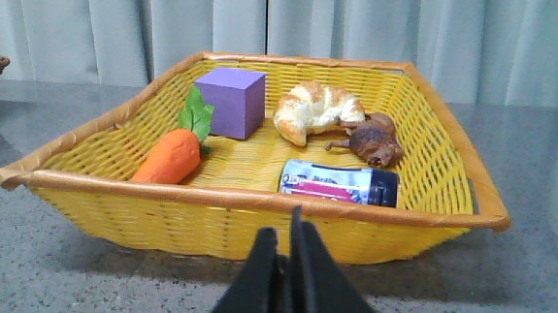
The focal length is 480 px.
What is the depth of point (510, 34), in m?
0.720
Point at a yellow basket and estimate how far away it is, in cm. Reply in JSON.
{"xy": [252, 222], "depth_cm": 27.3}
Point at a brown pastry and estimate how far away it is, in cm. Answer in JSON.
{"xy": [375, 140], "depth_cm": 45.7}
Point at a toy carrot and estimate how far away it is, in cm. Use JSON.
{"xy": [170, 153], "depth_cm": 39.7}
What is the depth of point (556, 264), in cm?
32.4
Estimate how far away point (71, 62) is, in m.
0.807
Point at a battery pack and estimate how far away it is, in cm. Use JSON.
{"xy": [339, 182], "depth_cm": 31.8}
